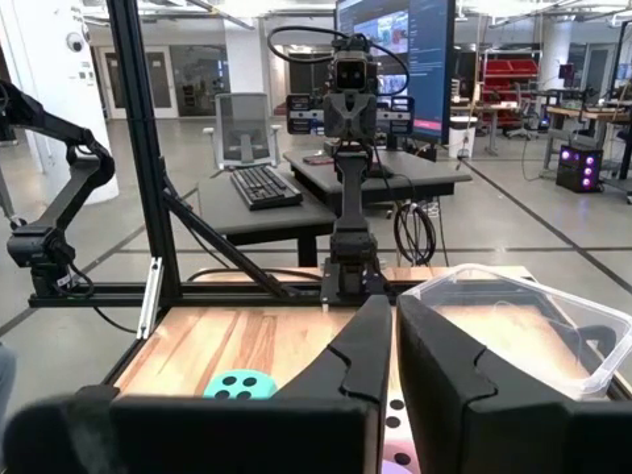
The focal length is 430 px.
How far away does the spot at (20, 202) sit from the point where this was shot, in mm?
4217 millimeters
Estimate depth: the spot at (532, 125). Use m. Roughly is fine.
5.85 meters
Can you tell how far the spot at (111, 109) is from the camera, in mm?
5686 millimeters
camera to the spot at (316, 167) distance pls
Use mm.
1377 millimeters
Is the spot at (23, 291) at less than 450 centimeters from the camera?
yes
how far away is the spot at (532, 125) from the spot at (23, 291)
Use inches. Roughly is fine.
240 inches
